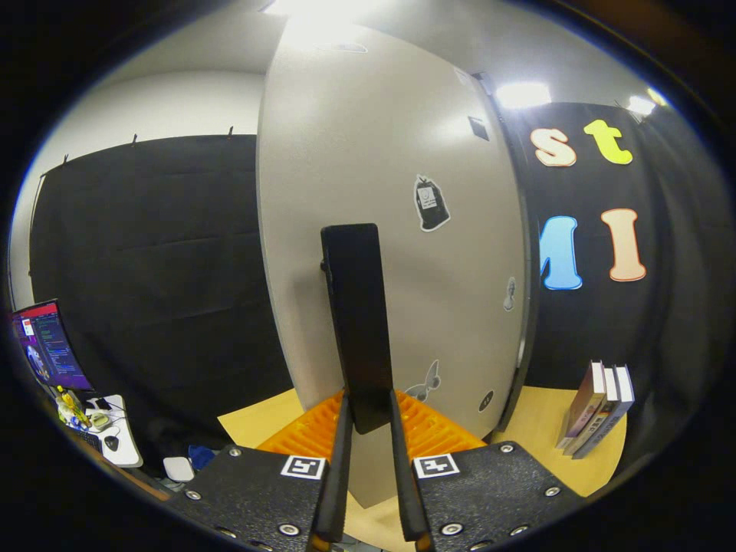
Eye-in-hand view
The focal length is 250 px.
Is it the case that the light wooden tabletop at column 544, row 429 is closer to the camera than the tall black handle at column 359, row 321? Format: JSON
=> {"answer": false}
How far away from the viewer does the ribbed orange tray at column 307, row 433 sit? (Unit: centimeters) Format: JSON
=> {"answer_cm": 9.0}
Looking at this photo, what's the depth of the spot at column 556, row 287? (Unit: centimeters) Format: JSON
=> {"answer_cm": 75.7}
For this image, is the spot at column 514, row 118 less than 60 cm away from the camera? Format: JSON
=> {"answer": false}
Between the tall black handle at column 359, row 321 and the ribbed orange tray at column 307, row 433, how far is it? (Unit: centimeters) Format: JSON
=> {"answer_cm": 6.7}
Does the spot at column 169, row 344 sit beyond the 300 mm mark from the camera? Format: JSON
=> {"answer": true}
